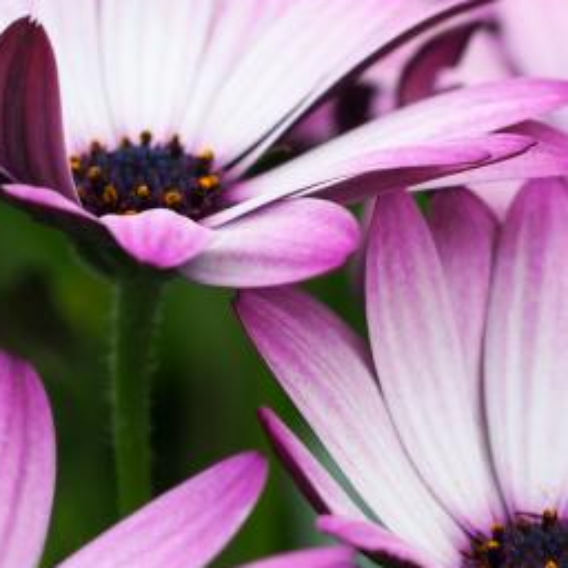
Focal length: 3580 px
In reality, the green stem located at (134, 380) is 0.003 m wide.
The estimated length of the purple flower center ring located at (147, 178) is 0.013 m.
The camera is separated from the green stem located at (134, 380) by 0.301 m.
